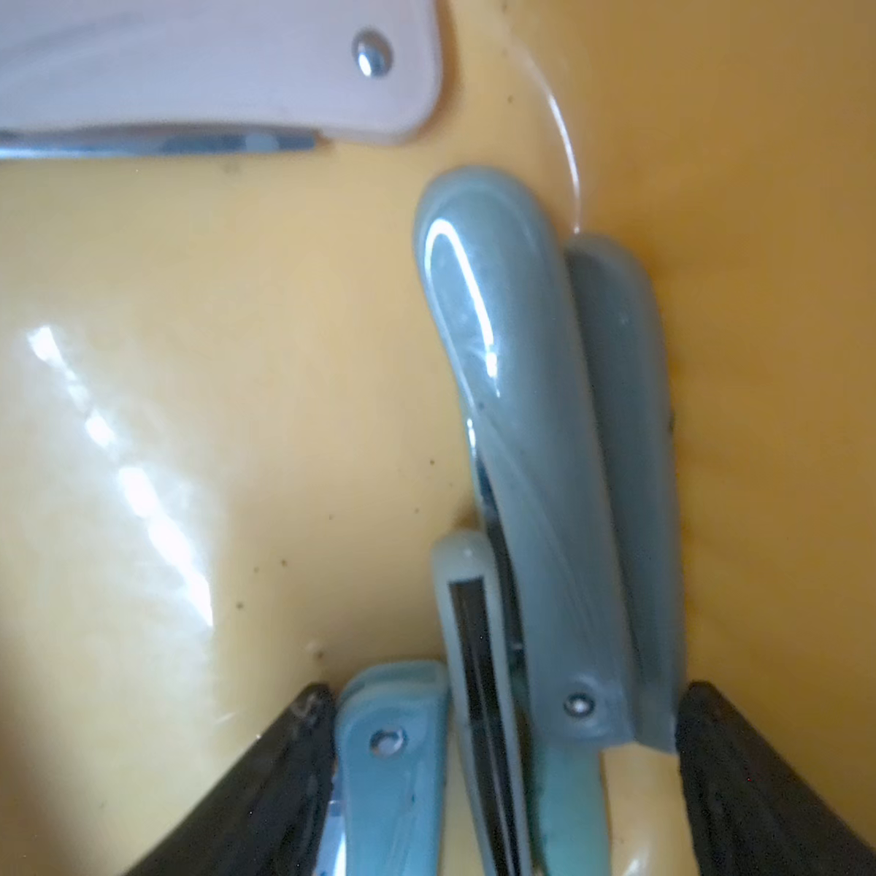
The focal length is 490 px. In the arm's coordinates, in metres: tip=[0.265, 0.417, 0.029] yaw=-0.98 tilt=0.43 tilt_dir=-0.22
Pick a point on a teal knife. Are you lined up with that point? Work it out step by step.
Teal knife: at (392, 766)
Spot straight below the gripper: (498, 716)
Gap right in the image ~ -0.021 m
Gap up in the image ~ -0.004 m
Image right, in the arm's axes = (cos(yaw), sin(yaw)) = (cos(-0.98), sin(-0.98)) = (0.557, -0.830)
Image up, in the arm's axes = (-sin(yaw), cos(yaw)) = (0.830, 0.557)
Move = gap right * image right + gap up * image up = -0.021 * (0.557, -0.830) + (-0.004) * (0.830, 0.557) = (-0.015, 0.015) m
Goal = tip + move = (0.265, 0.417) + (-0.015, 0.015) = (0.250, 0.432) m
Distance to move = sqrt((-0.015)**2 + 0.015**2) = 0.021 m
Lined up (within 0.02 m)? 0.021 >= 0.02, so no
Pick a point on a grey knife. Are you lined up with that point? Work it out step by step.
Grey knife: at (520, 425)
Spot straight below the gripper: (498, 716)
Gap right in the image ~ -0.002 m
Gap up in the image ~ 0.055 m
Image right, in the arm's axes = (cos(yaw), sin(yaw)) = (cos(-0.98), sin(-0.98)) = (0.557, -0.830)
Image up, in the arm's axes = (-sin(yaw), cos(yaw)) = (0.830, 0.557)
Move = gap right * image right + gap up * image up = -0.002 * (0.557, -0.830) + 0.055 * (0.830, 0.557) = (0.045, 0.032) m
Goal = tip + move = (0.265, 0.417) + (0.045, 0.032) = (0.310, 0.449) m
Distance to move = sqrt(0.045**2 + 0.032**2) = 0.055 m
Lined up (within 0.02 m)? 0.055 >= 0.02, so no
